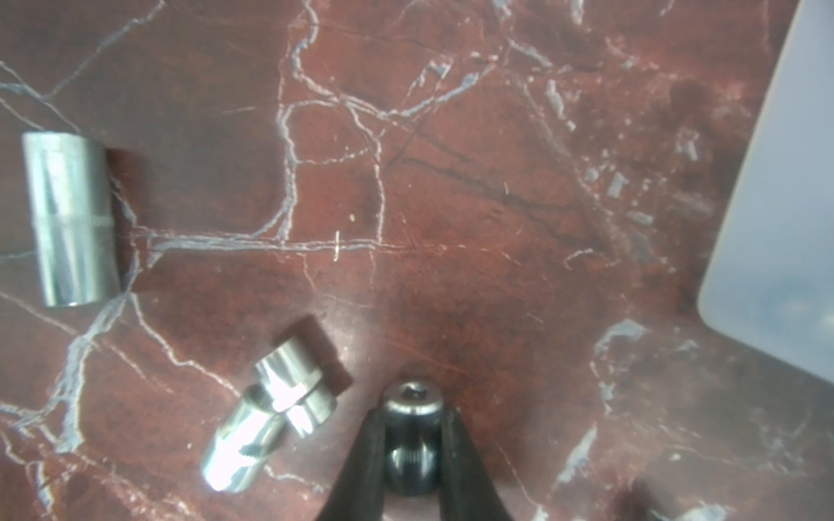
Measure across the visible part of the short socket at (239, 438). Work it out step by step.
Actual span: about 1.7 cm
Edges: (220, 426), (267, 458)
Apparent span = sqrt((267 - 220)^2 + (458 - 426)^2) = 57 px
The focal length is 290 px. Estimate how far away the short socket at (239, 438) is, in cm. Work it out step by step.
Distance = focal length * actual span / apparent span = 290 * 1.7 / 57 = 8.6 cm
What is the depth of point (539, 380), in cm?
9.6
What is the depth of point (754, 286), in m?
0.075
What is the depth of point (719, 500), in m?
0.096
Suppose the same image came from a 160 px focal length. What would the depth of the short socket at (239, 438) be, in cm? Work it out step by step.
Distance = focal length * actual span / apparent span = 160 * 1.7 / 57 = 4.8 cm
